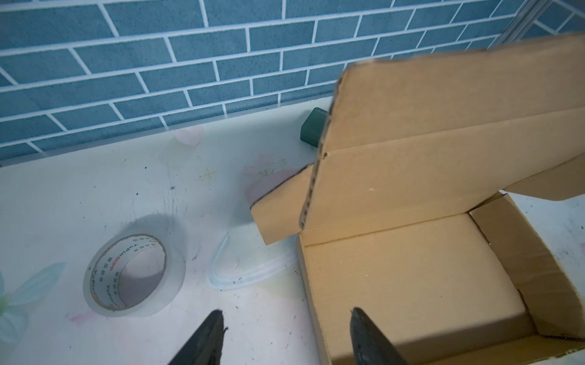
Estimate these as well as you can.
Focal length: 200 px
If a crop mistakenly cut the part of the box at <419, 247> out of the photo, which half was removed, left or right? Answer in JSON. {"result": "right"}
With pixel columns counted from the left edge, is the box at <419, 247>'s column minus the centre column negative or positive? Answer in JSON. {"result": "positive"}
